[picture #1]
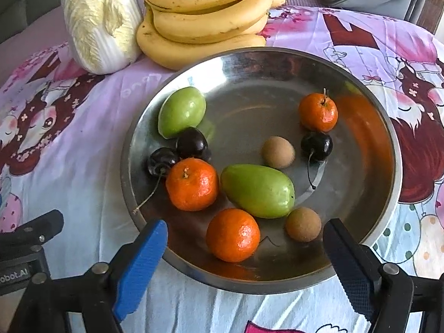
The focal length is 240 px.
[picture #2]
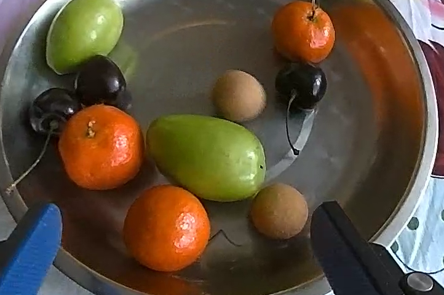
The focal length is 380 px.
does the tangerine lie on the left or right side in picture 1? right
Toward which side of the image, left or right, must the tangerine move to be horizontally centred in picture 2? left
